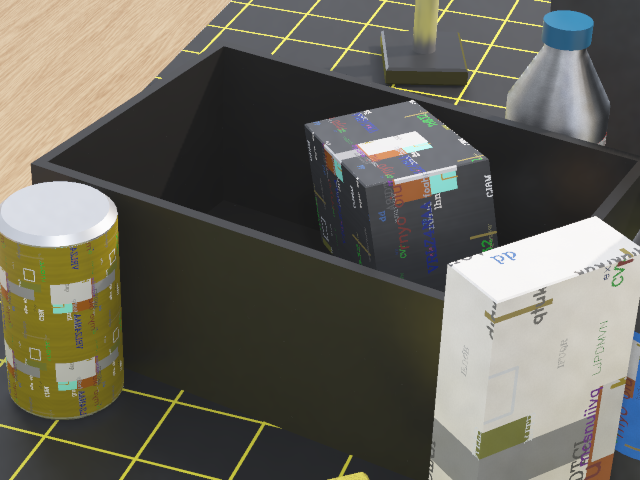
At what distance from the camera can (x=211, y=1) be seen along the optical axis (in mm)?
3528

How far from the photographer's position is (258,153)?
42.45 inches

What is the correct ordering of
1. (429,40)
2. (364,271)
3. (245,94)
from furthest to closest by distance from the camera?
(429,40), (245,94), (364,271)

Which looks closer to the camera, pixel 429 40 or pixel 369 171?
pixel 369 171

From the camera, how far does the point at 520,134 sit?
96.8 centimetres

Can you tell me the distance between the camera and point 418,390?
0.840m

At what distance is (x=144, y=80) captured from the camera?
10.448ft

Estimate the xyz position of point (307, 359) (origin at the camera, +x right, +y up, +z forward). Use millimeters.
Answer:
(-7, -65, 870)

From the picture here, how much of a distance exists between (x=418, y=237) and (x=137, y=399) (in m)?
0.192

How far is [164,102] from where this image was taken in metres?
1.006

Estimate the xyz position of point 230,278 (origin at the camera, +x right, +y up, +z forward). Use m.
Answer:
(-0.049, -0.021, 0.872)

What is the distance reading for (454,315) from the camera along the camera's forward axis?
2.431ft

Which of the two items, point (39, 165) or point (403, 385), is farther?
point (39, 165)

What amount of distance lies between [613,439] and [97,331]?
284 millimetres

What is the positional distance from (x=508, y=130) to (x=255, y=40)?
423 mm

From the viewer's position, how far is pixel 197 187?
107.5 centimetres

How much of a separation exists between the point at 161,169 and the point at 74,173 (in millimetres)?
130

